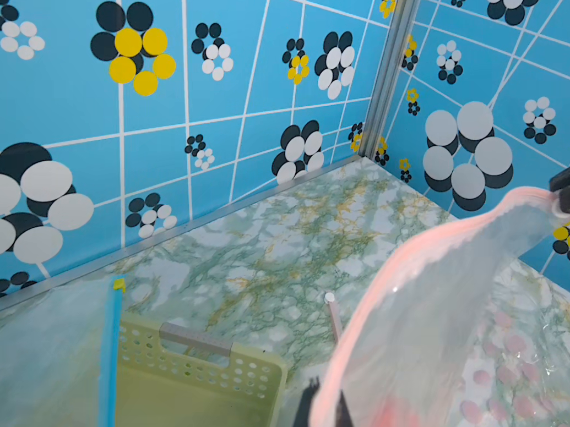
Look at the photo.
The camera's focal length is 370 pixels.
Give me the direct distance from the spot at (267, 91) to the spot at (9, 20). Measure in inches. About 14.7 inches
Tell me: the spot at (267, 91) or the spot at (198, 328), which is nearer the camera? The spot at (198, 328)
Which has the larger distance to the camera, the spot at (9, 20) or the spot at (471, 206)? The spot at (471, 206)
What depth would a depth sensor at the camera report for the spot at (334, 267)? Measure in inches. About 25.2 inches
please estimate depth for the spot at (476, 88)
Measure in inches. About 28.9 inches
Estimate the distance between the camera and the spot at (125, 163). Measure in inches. About 22.2 inches
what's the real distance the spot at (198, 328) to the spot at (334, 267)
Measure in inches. About 9.5 inches
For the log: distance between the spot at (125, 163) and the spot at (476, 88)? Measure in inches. About 26.7 inches
